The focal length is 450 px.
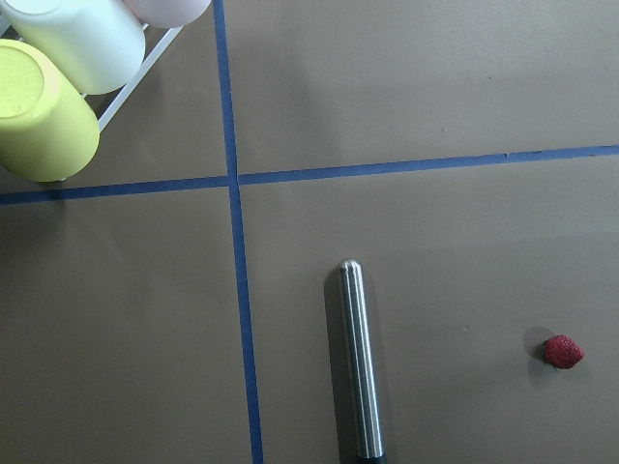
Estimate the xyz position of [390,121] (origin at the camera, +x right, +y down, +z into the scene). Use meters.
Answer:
(0.077, -0.109, 0.433)

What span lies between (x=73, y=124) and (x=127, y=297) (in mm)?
168

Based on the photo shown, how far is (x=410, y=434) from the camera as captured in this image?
1.354 ft

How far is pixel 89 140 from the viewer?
0.322m

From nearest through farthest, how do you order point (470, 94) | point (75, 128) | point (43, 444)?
point (75, 128), point (43, 444), point (470, 94)

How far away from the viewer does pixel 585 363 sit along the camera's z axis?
0.430m

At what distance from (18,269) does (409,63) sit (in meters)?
0.407

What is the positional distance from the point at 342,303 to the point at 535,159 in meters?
0.238

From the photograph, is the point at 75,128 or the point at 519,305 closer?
the point at 75,128

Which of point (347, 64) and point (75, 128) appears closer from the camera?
point (75, 128)

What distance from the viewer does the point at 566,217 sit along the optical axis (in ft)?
1.442

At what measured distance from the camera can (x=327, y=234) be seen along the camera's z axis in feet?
1.378

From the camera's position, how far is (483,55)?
445 millimetres

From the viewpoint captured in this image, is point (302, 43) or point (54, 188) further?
point (302, 43)

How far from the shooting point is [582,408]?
1.400 ft

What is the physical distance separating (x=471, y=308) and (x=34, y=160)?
0.378m

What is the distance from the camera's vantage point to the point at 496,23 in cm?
44.8

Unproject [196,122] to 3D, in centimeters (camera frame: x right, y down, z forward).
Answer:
(-10.5, -10.4, 41.8)

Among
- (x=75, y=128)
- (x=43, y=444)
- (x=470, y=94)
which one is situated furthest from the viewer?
(x=470, y=94)

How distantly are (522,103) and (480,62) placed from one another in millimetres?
59

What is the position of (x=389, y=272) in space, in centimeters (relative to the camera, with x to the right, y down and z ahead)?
(7.4, 3.5, 42.2)

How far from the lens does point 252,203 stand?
0.416 meters

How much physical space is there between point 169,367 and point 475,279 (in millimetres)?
293
